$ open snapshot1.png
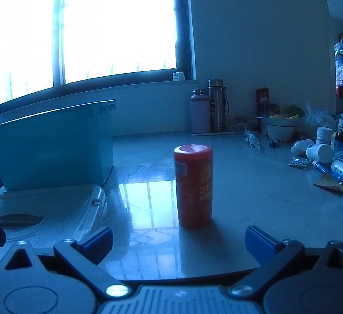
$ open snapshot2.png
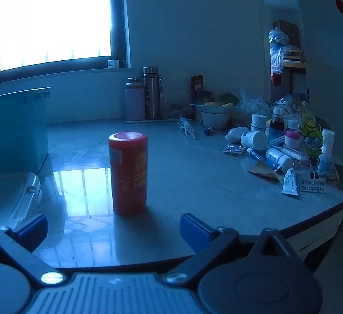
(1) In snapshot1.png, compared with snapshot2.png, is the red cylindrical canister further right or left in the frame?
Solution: right
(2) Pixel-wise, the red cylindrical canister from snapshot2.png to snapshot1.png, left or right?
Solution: right
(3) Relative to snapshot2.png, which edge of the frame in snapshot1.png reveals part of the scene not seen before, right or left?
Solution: left
